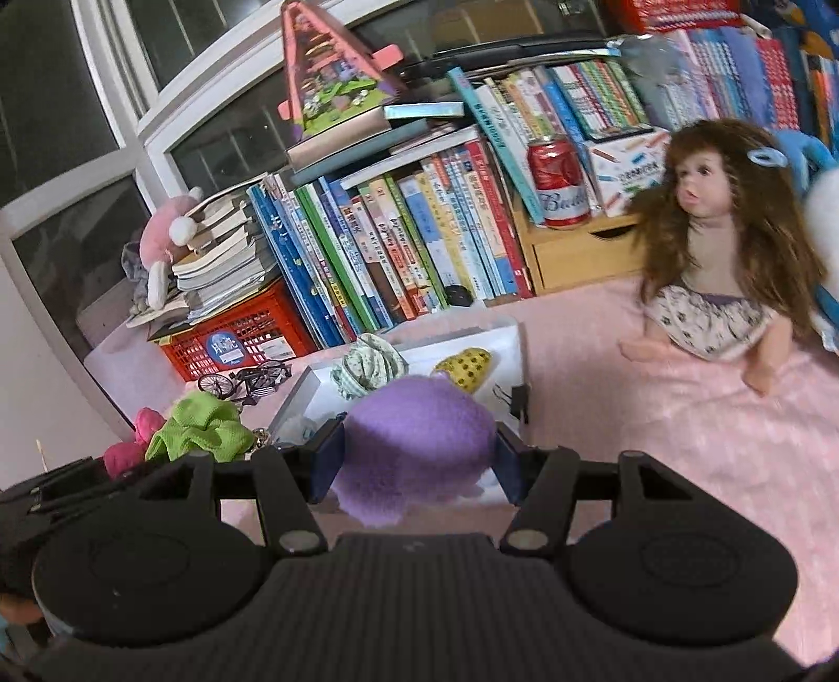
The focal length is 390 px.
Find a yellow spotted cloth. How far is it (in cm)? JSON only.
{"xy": [466, 367], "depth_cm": 38.8}
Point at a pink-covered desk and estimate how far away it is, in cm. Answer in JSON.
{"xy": [681, 446], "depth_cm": 25.3}
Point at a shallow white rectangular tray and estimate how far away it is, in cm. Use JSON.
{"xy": [516, 346], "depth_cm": 41.4}
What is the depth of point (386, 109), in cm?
45.5
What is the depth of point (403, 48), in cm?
56.5
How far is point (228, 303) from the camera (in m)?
0.586
